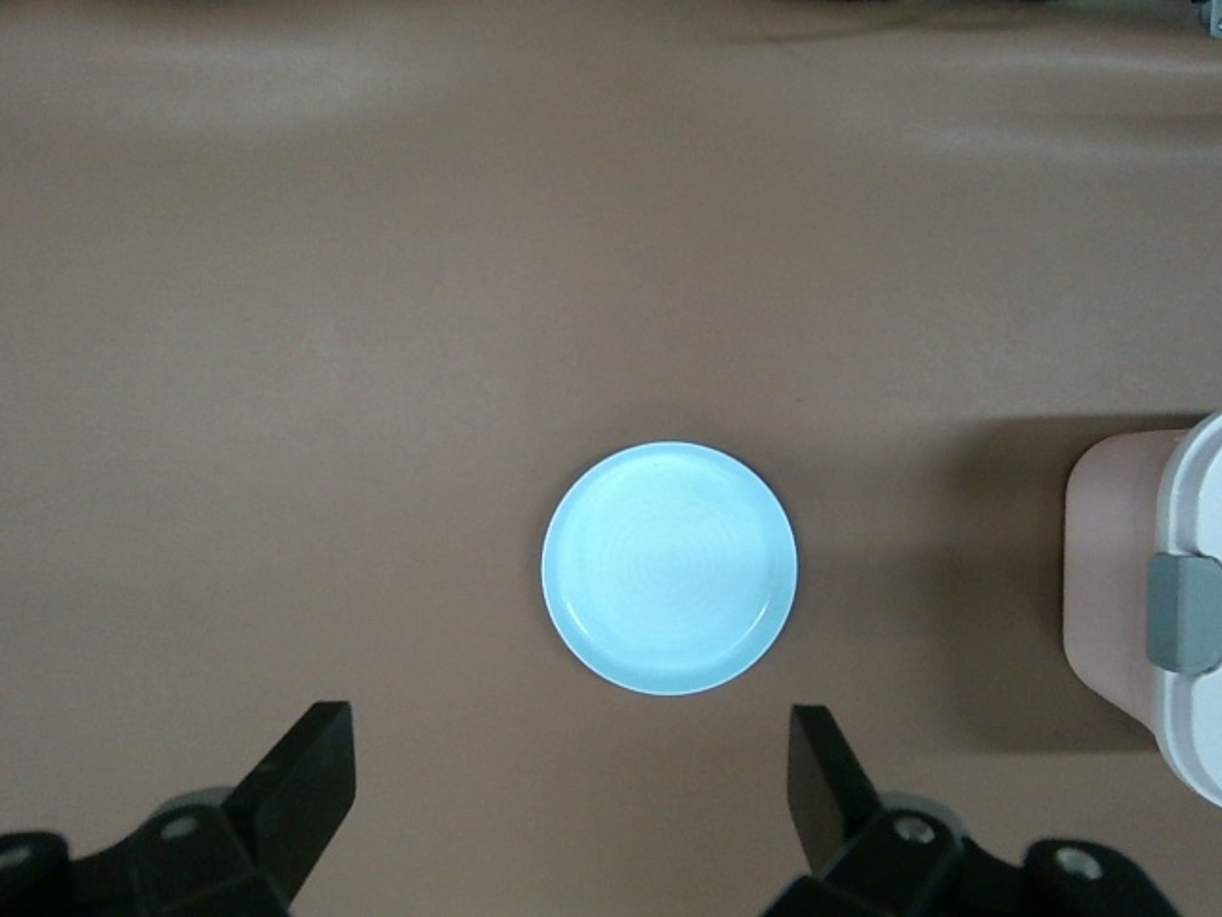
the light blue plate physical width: 18.7 centimetres
